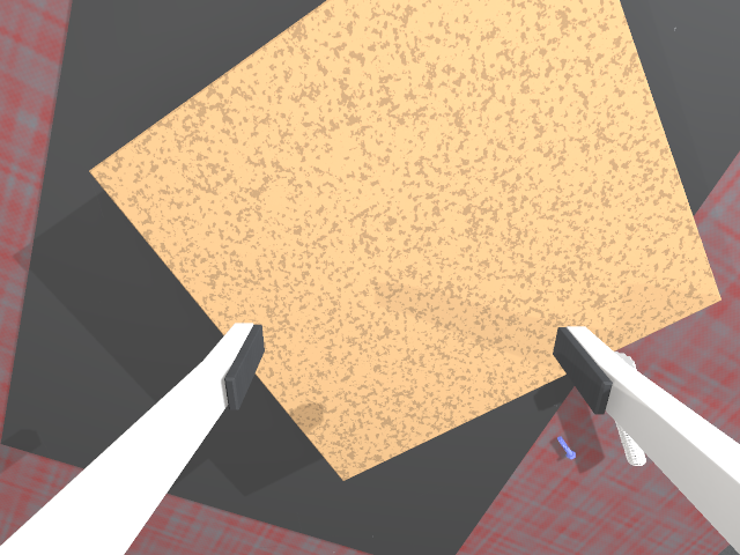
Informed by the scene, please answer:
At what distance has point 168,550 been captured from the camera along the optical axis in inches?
11.38

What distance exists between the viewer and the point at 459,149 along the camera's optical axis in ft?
0.50

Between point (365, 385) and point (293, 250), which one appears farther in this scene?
point (365, 385)

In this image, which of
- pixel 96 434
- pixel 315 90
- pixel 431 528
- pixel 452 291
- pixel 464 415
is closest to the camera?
pixel 315 90

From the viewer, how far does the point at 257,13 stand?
0.18 metres

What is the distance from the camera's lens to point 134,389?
24.1 cm

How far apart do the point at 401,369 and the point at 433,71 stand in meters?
0.12

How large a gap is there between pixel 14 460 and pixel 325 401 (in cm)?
21.7

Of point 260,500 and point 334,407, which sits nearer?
point 334,407

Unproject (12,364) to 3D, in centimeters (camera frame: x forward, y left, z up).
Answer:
(23.7, 19.9, -4.9)

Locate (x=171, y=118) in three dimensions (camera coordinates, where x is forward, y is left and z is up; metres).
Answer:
(0.149, 0.069, 0.056)

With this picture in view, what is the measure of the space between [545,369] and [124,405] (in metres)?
0.23

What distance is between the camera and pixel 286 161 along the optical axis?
154mm

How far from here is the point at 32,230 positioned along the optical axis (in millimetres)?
211

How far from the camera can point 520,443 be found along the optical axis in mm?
257

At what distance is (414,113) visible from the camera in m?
0.15

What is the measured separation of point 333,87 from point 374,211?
0.148 feet
